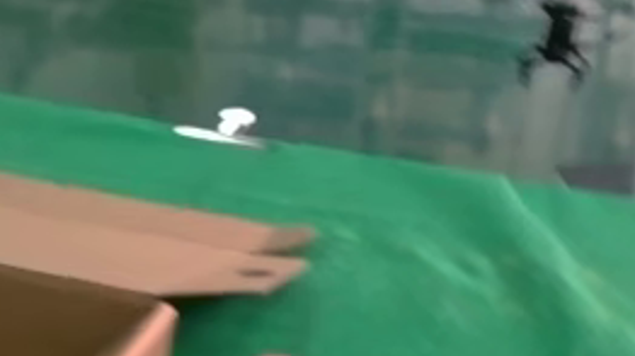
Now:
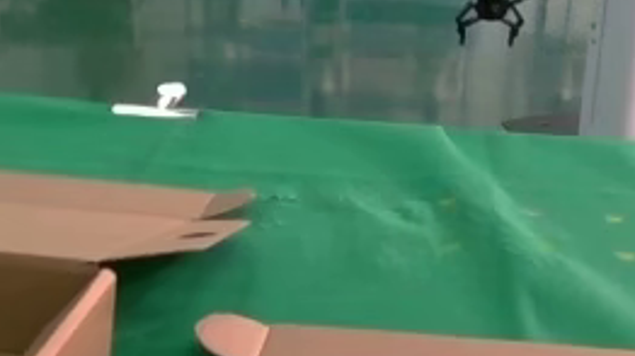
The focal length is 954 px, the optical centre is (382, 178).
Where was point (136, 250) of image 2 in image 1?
[197, 286]
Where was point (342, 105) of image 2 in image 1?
[393, 132]
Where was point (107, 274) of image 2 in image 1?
[167, 309]
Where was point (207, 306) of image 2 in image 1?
[260, 346]
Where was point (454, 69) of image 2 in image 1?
[510, 106]
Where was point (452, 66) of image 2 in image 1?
[507, 103]
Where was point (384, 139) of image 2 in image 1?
[446, 185]
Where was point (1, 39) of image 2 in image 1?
[64, 41]
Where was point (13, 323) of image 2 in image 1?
[68, 348]
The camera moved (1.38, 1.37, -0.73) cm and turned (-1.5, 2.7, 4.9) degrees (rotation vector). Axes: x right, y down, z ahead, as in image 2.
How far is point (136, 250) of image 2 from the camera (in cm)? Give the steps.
Match in image 1: (197, 286)
Lens distortion: small
Corrected for the turn = (197, 286) rotated by (1.5, -2.7, -4.9) degrees = (159, 279)
Disparity in y = 279 - 250 = 29 px
Pixels from centre = 279 - 178 = 101 px
Depth = (focal length · move down - pixels from centre · move ahead) / disparity = (954 · 1.37 - 101 · (-0.73)) / 29 = (1306.98 - (-73.73)) / 29 = 1380.71 / 29 = 47.6 cm
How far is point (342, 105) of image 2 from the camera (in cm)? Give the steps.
Match in image 1: (393, 132)
Lens distortion: small
Corrected for the turn = (393, 132) rotated by (1.5, -2.7, -4.9) degrees = (343, 108)
Disparity in y = 108 - 105 = 3 px, too small to triangulate
Depth ≈ 289.0 cm
